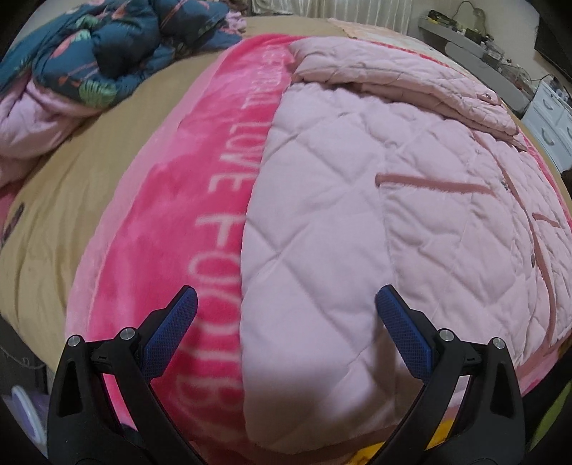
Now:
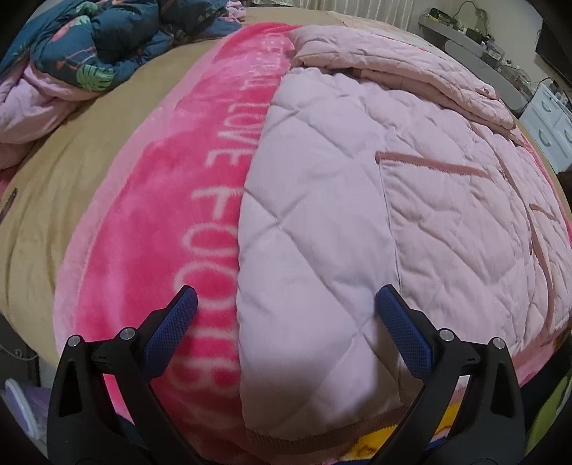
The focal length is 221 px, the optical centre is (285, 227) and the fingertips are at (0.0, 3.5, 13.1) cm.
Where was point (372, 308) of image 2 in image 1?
[371, 332]
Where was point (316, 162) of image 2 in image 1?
[315, 190]
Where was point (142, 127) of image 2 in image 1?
[145, 148]
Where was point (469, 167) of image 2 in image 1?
[471, 183]
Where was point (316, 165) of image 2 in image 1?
[315, 193]
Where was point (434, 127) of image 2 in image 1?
[435, 142]
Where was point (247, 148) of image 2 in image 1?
[249, 173]
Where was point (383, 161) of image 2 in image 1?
[383, 184]
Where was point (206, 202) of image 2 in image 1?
[210, 230]
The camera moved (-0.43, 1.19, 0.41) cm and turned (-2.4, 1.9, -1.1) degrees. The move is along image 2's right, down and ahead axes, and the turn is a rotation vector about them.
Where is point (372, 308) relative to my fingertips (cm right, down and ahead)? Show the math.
Same point in image 1: (371, 332)
Lens distortion: too large to triangulate
Depth ≈ 9.7 cm
Right of the camera ≈ 4.3 cm
Down from the camera ≈ 3.9 cm
From the fingertips = (right, down, depth) - fingertips = (4.3, 3.9, 9.7) - (0.0, 3.5, 13.1) = (4.3, 0.4, -3.4) cm
Would the fingertips close on that exact spot? maybe
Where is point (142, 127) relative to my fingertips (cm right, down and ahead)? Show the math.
Same point in image 1: (145, 148)
Lens distortion: too large to triangulate
Depth ≈ 22.2 cm
Right of the camera ≈ -18.8 cm
Down from the camera ≈ -13.2 cm
From the fingertips = (right, down, depth) - fingertips = (-18.8, -13.2, 22.2) - (0.0, 3.5, 13.1) = (-18.8, -16.7, 9.1) cm
Would the fingertips close on that exact spot? no
